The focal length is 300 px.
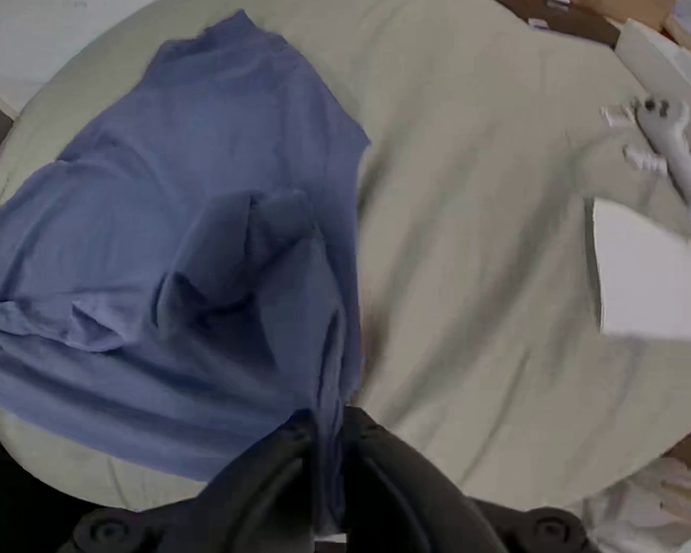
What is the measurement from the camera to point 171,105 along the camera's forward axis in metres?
0.220

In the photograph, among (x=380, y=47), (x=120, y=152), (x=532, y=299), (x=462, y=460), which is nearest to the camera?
(x=462, y=460)

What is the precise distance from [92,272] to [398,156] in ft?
0.814

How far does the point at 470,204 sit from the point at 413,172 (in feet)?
0.136

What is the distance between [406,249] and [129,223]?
20.4 cm

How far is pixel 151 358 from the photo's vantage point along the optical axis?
0.499ft

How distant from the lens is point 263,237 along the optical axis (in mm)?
161

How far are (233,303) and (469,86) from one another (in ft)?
0.808

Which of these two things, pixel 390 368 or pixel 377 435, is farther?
pixel 390 368

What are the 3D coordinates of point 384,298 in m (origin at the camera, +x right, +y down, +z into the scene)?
(0.021, 0.012, 0.158)

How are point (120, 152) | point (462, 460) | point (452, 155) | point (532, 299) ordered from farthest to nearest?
point (120, 152) → point (452, 155) → point (532, 299) → point (462, 460)

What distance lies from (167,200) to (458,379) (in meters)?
0.223

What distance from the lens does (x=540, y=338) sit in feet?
0.461

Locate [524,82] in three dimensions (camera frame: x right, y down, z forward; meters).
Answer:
(0.164, -0.175, 0.205)

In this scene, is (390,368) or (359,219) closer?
(390,368)

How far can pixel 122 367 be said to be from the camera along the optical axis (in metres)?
0.154

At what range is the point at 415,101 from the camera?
20.5 centimetres

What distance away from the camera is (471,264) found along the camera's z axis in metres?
0.159

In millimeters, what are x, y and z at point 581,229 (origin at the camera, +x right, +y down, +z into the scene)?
(154, -32, 156)

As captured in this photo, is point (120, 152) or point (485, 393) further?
point (120, 152)

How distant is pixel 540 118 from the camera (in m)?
0.189

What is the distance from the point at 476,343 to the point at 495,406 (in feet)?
0.113

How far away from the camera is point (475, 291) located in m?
0.154
